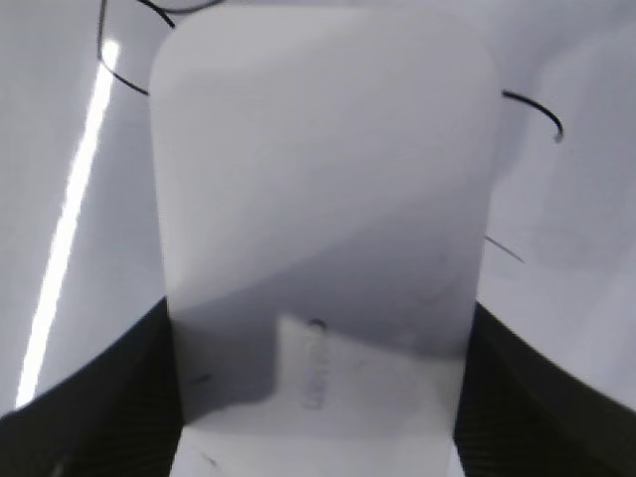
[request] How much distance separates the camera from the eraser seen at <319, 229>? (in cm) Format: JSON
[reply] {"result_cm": 9.2}
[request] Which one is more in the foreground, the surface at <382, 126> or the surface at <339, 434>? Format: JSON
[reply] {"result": "surface at <382, 126>"}
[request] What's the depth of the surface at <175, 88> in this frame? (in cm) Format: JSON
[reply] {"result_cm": 8.7}
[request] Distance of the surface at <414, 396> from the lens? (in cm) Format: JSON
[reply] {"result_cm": 10.4}
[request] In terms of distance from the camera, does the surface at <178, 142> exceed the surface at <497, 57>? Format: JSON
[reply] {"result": false}
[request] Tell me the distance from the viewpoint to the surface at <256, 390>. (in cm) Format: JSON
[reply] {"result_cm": 10.5}
